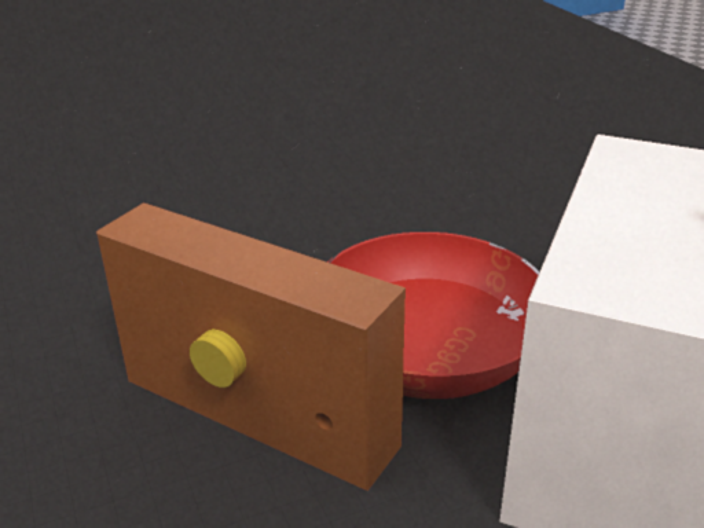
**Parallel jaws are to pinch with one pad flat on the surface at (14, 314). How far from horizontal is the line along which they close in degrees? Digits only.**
90

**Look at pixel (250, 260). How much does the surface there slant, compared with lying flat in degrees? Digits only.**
0

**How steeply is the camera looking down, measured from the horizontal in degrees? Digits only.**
33

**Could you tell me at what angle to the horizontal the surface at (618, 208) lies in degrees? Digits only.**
0

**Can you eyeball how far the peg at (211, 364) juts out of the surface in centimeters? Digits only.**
0.6

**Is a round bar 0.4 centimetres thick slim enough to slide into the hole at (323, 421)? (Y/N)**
Y

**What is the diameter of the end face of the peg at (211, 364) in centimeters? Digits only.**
1.7

